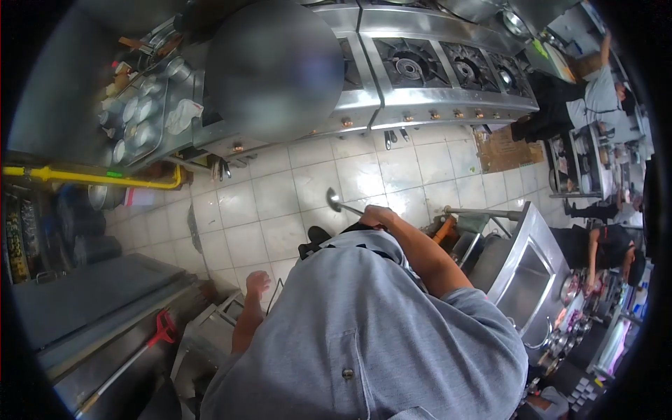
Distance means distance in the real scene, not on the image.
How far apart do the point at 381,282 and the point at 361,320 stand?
91 mm

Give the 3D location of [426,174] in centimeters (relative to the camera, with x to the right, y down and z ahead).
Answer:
(70.3, -25.9, 148.2)

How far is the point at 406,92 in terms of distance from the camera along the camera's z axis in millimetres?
746

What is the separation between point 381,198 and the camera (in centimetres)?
149.0

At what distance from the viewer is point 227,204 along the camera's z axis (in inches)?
57.98

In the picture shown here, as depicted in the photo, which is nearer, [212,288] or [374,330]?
[374,330]

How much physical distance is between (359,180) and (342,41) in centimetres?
94.2

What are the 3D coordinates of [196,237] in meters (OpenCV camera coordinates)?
(-1.080, 0.225, 1.465)

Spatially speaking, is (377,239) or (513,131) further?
(513,131)

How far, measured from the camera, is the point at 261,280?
67.8 centimetres

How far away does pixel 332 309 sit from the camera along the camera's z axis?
0.927ft

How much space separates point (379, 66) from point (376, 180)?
86.2 cm

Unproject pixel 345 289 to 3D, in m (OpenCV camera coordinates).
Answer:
(0.022, 0.129, 0.327)

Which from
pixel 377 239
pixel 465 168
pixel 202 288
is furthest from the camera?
pixel 465 168

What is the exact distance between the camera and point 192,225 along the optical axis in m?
1.459

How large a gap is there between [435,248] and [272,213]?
1.235 metres

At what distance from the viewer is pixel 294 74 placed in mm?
736

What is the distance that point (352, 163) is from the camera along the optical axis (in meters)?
1.482

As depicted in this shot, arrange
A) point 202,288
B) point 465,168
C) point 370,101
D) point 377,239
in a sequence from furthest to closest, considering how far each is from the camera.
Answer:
point 465,168 > point 202,288 > point 370,101 > point 377,239

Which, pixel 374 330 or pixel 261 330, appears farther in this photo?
pixel 261 330

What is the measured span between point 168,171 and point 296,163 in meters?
0.935

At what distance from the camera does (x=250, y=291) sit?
0.617 m

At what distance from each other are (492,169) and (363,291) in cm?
185.9
